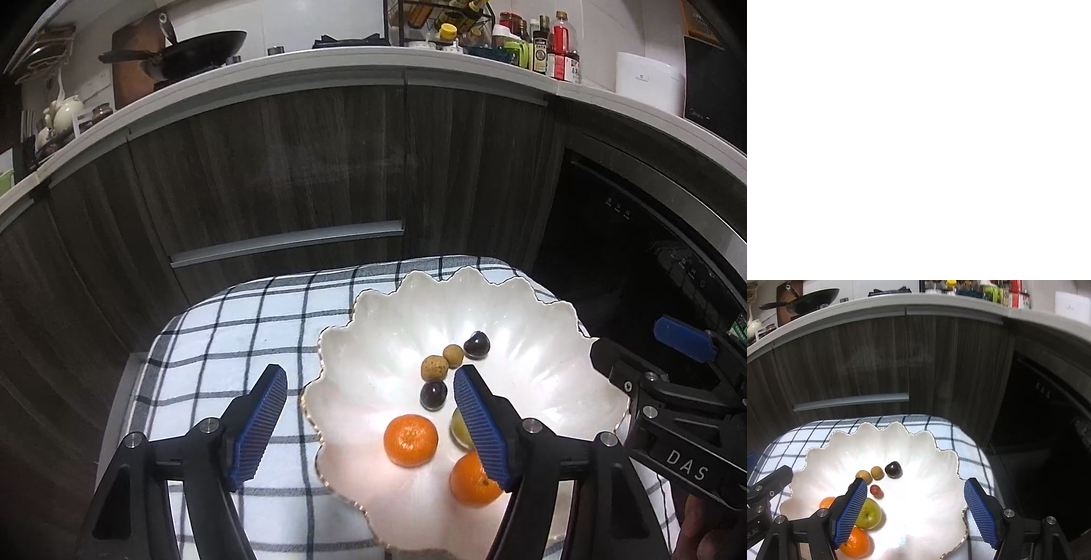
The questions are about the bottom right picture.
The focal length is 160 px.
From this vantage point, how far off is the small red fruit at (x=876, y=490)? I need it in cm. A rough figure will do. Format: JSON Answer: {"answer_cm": 24}
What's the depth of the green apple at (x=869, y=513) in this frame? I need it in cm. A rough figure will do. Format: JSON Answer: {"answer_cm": 18}
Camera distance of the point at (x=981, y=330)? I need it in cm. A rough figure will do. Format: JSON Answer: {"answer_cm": 50}
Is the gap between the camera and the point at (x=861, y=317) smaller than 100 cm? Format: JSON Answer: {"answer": true}
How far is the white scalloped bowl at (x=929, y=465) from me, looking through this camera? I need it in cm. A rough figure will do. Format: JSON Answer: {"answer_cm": 26}
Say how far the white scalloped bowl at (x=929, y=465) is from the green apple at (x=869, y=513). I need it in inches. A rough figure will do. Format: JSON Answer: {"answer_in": 5}
